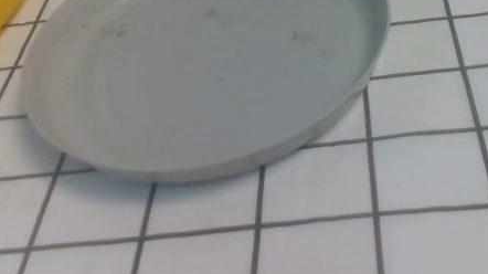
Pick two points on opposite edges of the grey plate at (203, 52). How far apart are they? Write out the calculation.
True size ≈ 18.8 cm
Opposite edges: (21, 95), (389, 19)
Size in pixels = sqrt((389 - 21)^2 + (95 - 19)^2) = 376 px
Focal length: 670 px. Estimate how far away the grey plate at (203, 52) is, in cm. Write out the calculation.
Depth = focal length * true size / size in pixels = 670 * 18.8 / 376 = 33.5 cm
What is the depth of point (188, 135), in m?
0.318
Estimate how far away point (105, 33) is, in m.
0.387
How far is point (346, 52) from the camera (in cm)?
34.4
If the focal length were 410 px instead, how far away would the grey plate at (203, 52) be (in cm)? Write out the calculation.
Depth = focal length * true size / size in pixels = 410 * 18.8 / 376 = 20.5 cm
